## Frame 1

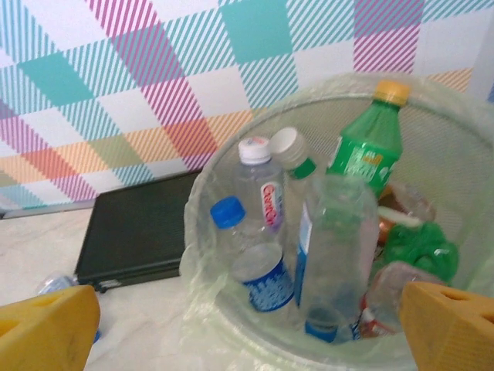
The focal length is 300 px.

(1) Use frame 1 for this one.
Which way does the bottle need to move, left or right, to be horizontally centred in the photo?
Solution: left
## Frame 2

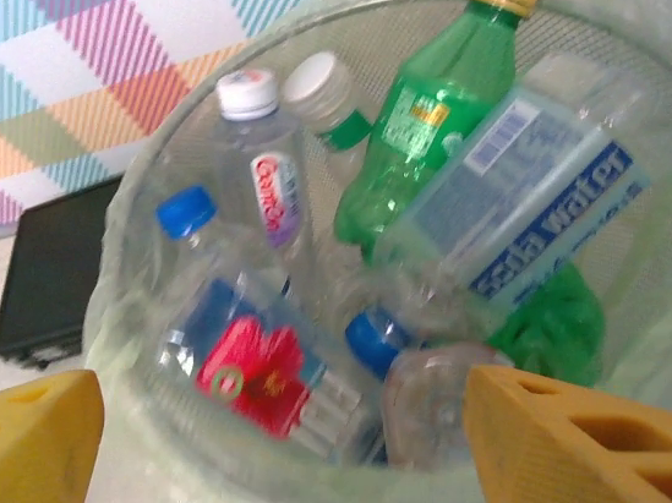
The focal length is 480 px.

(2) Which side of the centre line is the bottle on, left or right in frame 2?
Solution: right
